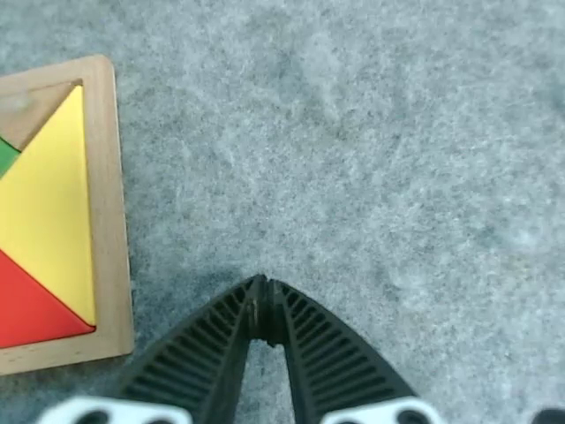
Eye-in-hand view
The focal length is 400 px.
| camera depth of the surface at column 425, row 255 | 14.2 cm |
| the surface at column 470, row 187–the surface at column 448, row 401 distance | 7.3 cm |
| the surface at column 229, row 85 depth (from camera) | 16.5 cm |
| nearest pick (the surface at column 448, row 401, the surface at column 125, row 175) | The surface at column 448, row 401 |
